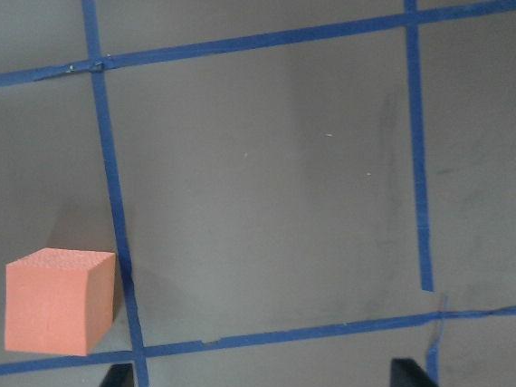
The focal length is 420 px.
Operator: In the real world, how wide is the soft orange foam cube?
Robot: 7.9 centimetres
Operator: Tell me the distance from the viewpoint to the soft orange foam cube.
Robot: 28.5 centimetres
